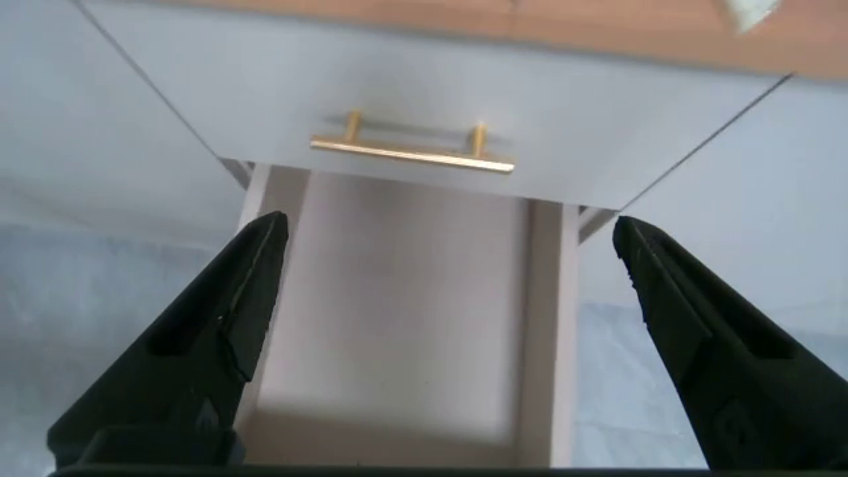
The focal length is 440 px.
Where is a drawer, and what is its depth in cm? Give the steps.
Location: (596, 118)
Opposite edges: (145, 75), (699, 143)
Apparent span = sqrt((699 - 145)^2 + (143 - 75)^2) = 558 px
Actual span ≈ 36.7 cm
Depth = focal length * actual span / apparent span = 440 * 36.7 / 558 = 28.9 cm
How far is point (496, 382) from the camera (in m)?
0.545
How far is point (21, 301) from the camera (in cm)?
90.7
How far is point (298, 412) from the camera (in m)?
0.526
